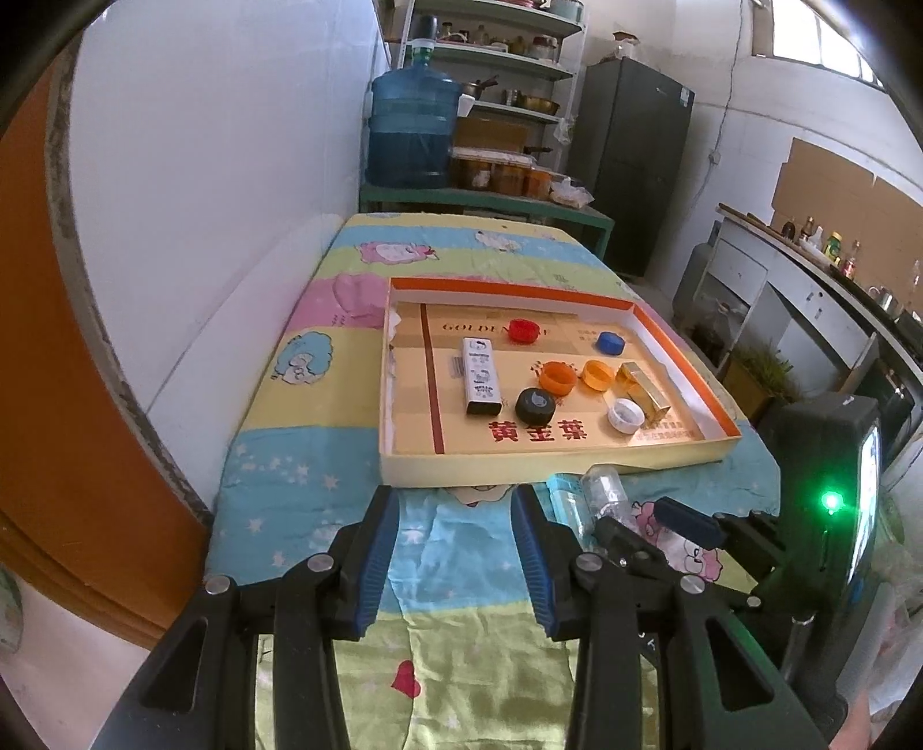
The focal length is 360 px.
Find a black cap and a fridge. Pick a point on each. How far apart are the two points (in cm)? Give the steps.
Black cap: at (533, 404), depth ~ 25.8 cm
Fridge: at (633, 123), depth ~ 134.9 cm
Difference across the image ~ 184.7 cm
Depth difference = 134.9 - 25.8 = 109.1 cm
Total distance = sqrt(difference across the image**2 + depth difference**2) = sqrt(184.7**2 + 109.1**2) = 214.5 cm
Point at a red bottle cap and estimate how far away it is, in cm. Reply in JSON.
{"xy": [524, 332], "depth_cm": 33.2}
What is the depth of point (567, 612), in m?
0.064
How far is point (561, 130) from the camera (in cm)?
153.4
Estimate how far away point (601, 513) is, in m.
0.193
